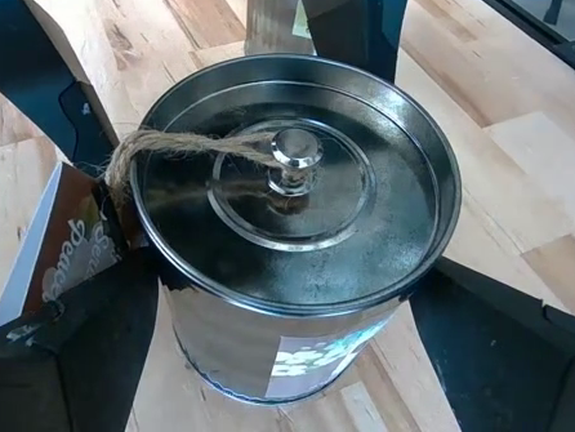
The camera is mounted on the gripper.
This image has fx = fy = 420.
### To point my fingers straight at the paper tag at [70, 252], up or down in my image? Reply in plain English.
Looks like up.

### Does the paper tag at [70, 252] appear on the left or right relative to the tool tip? Reply in plain English.
Left, no doubt.

### How distant is the knobbed lid at [295, 187] from the gripper fingertips, in centimetres? Round it. Reply in plain English.
That's about 3cm.

